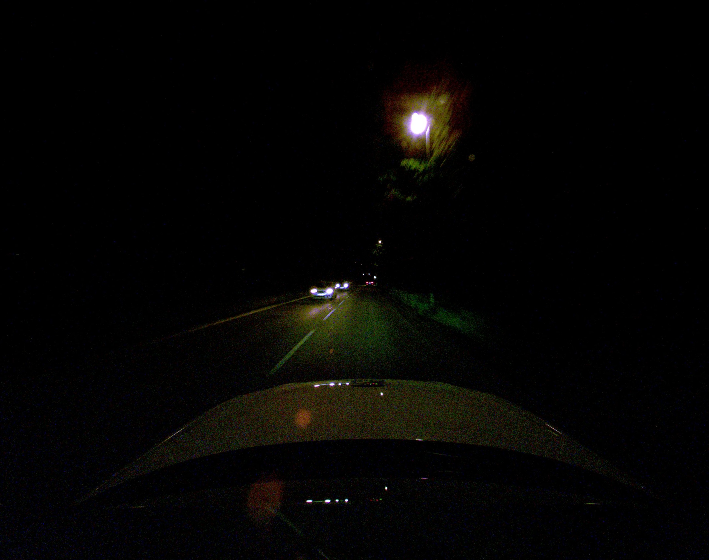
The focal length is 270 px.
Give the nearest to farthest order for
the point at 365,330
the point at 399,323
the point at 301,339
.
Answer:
the point at 301,339, the point at 365,330, the point at 399,323

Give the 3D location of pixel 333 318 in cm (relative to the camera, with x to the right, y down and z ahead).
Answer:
(-106, 159, 1075)

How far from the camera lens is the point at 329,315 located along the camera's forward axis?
11.6m

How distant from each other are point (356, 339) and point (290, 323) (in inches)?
144

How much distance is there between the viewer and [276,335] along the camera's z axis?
7.55m

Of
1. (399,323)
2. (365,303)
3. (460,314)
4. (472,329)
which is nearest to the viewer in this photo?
(472,329)

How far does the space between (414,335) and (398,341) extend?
0.83 metres

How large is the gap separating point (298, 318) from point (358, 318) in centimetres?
247

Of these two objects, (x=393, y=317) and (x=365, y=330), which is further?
(x=393, y=317)

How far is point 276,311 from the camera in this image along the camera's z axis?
13.4m

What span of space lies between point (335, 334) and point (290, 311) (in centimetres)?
626

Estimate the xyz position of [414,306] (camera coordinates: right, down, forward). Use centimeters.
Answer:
(258, 129, 1243)

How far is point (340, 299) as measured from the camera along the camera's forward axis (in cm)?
2156

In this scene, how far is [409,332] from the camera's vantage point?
7.69 m

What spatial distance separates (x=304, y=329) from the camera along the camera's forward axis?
8229 mm

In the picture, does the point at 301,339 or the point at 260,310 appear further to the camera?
the point at 260,310

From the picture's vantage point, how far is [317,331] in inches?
316

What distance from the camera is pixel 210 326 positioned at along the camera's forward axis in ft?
30.0

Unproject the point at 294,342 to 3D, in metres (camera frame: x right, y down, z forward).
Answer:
(-1.63, 1.57, 6.63)

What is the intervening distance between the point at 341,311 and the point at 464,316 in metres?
7.17

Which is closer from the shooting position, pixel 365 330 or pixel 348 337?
pixel 348 337

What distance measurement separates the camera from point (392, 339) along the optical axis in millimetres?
6838

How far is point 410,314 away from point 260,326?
6079 millimetres
